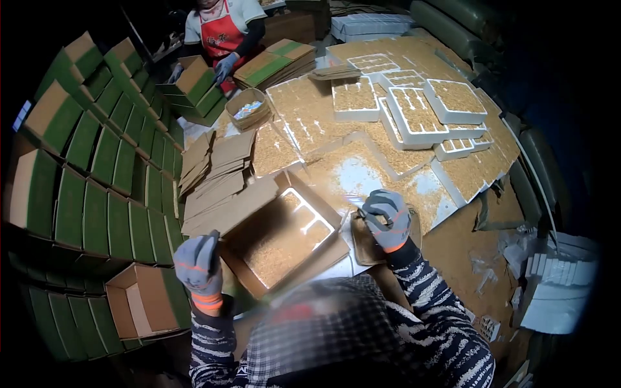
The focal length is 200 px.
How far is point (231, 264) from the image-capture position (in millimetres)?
509

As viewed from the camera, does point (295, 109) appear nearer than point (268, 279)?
No

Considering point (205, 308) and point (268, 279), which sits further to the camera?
point (268, 279)

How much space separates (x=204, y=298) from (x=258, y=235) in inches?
10.16

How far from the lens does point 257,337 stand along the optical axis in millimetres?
263

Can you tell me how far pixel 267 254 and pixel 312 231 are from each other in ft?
0.449

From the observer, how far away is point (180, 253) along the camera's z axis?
0.278 m

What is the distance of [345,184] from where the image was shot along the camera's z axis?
30.49 inches

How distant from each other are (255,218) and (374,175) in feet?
1.613

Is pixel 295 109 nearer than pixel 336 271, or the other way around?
pixel 336 271

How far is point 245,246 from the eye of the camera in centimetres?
52.5

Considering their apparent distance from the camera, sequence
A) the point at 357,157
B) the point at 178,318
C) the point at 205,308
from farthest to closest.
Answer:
the point at 357,157, the point at 178,318, the point at 205,308

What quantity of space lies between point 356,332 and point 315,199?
38.3 centimetres

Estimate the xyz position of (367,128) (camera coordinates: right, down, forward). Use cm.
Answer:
(26.0, -24.4, 76.3)

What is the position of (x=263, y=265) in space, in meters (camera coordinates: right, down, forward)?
(-0.108, 0.206, 0.497)

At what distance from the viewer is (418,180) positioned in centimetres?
73.6

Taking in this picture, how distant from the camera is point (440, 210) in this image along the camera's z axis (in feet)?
2.201

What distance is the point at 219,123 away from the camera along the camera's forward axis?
978 millimetres

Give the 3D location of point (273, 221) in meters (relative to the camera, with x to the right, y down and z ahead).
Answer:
(-0.086, 0.092, 0.543)

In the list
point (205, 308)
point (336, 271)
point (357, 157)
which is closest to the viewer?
point (205, 308)

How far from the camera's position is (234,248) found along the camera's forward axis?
1.728ft

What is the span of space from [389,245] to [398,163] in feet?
1.434

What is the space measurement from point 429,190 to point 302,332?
72.5 centimetres
